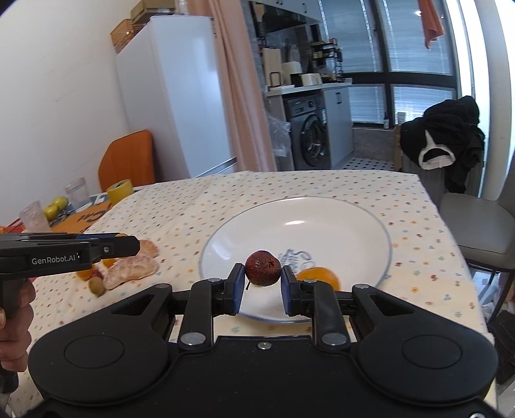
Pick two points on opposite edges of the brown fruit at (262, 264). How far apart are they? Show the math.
True size ≈ 2.2 cm
Opposite edges: (262, 250), (262, 286)
Size in pixels = 286 - 250 = 36 px
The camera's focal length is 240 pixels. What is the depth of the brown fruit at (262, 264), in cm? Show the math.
Depth = focal length * true size / size in pixels = 240 * 2.2 / 36 = 14.7 cm
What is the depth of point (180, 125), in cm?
100.4
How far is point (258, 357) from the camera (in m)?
0.051
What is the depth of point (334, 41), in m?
2.097
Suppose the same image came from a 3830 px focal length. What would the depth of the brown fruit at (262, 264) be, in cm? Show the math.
Depth = focal length * true size / size in pixels = 3830 * 2.2 / 36 = 234.1 cm
